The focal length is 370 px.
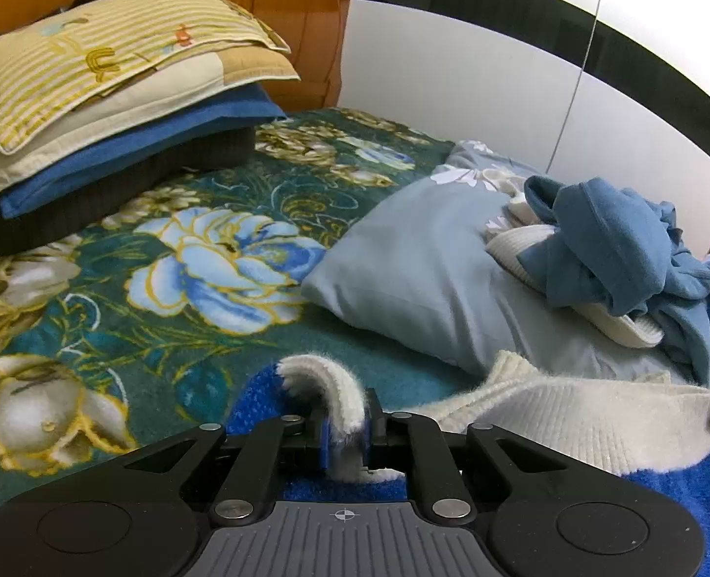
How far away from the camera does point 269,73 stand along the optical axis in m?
0.40

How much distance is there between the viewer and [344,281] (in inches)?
10.06

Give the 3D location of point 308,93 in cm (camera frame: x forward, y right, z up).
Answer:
(106.0, -14.3, 62.9)

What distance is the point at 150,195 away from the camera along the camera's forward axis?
37.0cm

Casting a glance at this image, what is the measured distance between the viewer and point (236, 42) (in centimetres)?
34.2

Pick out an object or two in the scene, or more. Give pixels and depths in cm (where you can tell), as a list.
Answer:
- floral blanket (201,275): 28.3 cm
- pale blue pillow (422,266): 25.5 cm
- crumpled blue fleece (613,246): 19.2 cm
- fuzzy blue-and-white sweater (584,423)

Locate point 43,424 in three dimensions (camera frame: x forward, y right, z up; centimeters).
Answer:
(13.5, -16.9, -7.0)

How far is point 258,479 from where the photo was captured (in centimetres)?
6.7

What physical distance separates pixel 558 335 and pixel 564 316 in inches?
0.75

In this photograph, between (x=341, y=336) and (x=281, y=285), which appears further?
(x=281, y=285)

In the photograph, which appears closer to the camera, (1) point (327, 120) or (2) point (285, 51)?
(2) point (285, 51)

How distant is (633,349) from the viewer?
8.91 inches

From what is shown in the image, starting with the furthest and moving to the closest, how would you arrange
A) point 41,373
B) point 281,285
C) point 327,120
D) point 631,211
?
point 327,120 → point 281,285 → point 631,211 → point 41,373

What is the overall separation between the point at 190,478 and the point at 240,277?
0.795ft

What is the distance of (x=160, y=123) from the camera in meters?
0.30

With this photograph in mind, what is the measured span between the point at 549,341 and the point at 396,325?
11.1 centimetres

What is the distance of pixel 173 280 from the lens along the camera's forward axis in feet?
0.88

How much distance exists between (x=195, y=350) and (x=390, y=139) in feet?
2.92
